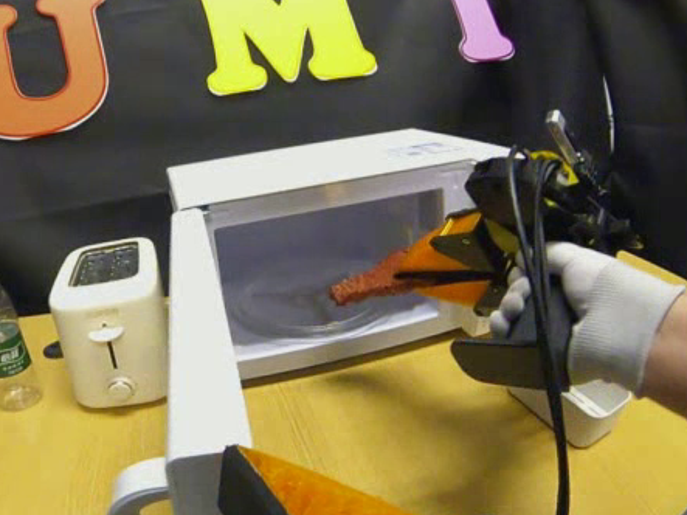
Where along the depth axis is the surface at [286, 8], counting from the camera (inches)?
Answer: 32.1 inches
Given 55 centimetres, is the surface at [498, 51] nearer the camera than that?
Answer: no
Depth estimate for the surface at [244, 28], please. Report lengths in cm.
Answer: 78.9 centimetres
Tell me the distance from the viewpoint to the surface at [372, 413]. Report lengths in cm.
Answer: 48.4 centimetres
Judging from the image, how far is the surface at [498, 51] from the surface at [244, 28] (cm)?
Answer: 58.7 centimetres
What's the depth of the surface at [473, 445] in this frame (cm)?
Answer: 43.6 centimetres
